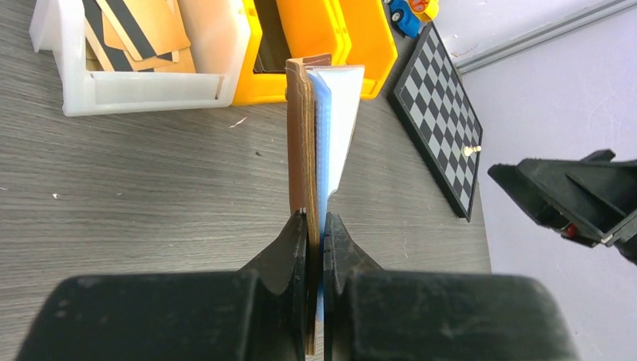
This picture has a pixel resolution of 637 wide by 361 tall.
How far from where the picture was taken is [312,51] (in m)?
0.358

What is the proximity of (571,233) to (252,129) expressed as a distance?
12.63 inches

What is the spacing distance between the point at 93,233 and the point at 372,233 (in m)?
0.322

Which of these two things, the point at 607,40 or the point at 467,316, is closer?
the point at 467,316

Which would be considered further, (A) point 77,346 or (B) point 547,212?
(B) point 547,212

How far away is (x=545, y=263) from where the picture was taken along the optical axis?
2.322 ft

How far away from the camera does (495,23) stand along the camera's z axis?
0.740 metres

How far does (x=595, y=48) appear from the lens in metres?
0.697

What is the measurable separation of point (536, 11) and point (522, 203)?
592 millimetres

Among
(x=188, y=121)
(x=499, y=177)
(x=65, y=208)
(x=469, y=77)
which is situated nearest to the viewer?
(x=65, y=208)

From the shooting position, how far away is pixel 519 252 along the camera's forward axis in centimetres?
74.4

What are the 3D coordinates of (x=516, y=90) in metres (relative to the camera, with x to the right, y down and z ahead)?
(0.481, -0.220, 0.797)

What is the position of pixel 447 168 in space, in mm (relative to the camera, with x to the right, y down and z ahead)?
(246, -23, 629)

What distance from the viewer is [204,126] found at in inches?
11.72

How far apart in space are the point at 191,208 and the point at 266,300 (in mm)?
251

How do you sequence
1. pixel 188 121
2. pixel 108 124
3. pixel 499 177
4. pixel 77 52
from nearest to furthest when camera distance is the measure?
pixel 77 52 < pixel 108 124 < pixel 188 121 < pixel 499 177

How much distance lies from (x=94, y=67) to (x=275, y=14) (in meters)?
0.204

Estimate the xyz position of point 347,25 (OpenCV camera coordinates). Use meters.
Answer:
(0.039, -0.213, 0.453)

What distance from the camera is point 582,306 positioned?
0.658 meters

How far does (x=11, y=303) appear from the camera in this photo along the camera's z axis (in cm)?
18.8

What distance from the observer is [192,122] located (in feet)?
0.949

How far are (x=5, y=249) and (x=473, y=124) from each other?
0.834 meters
